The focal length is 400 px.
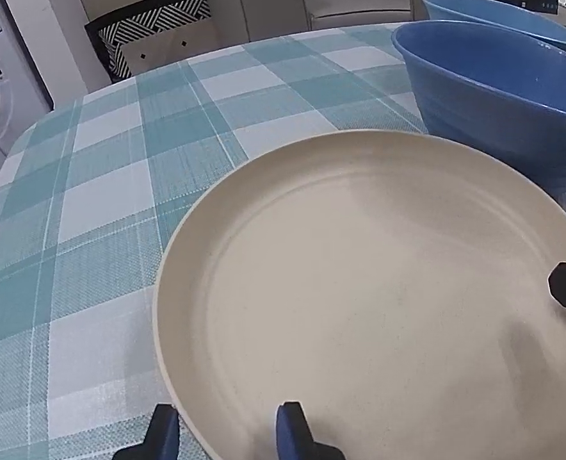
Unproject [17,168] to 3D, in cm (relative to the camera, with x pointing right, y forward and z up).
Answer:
(-28.7, 36.3, 8.3)

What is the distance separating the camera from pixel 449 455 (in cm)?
11.9

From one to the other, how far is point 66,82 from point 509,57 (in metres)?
1.298

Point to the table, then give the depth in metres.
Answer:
(76, 246), 0.242 metres

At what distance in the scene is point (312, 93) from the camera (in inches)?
14.44

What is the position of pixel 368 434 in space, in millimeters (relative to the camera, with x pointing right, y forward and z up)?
(34, 128, -73)

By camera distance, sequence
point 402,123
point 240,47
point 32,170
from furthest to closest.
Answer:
point 240,47
point 32,170
point 402,123

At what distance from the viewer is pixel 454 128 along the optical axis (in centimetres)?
19.8

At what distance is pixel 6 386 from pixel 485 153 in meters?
0.291

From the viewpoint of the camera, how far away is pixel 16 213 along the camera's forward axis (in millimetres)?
293

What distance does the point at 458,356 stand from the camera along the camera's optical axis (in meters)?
0.149

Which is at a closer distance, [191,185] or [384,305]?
[384,305]

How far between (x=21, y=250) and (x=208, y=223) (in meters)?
0.177

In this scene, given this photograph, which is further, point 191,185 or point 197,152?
point 197,152

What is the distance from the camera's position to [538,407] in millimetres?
124

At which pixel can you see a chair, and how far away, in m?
(153, 35), 1.570 m

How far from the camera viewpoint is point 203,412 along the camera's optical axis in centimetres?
11.9

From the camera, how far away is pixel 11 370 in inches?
6.78

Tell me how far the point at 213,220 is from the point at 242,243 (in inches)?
0.70

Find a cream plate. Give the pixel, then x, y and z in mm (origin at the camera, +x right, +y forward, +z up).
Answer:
[383, 304], at (45, 169, -32)
